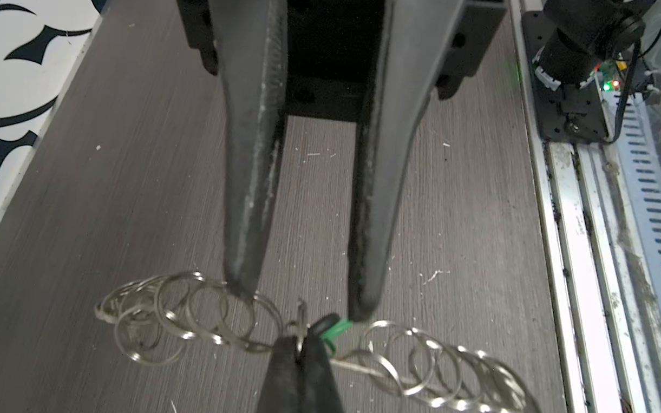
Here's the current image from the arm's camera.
How far into the scene is the surface at (275, 352), counting from the camera in cm?
9.3
Along the viewing direction, how far away is the surface at (377, 203) in cm?
8.3
How much extra depth does the surface at (130, 175) have over the surface at (578, 378) in cm?
10.6
How long would a straight line from the surface at (275, 352) to the surface at (64, 354) be in cm?
46.1
Is the surface at (64, 354) out past 22 centimeters from the camera? True or false?
True
Check whether the distance from the camera to the surface at (525, 202) exceeds 99 centimeters. True or false?
False
I'd like the distance from the camera to the surface at (17, 400). Answer in cm.
40.8
What is the true 3D distance from the surface at (525, 202) to the surface at (377, 203) in cm?
41.8
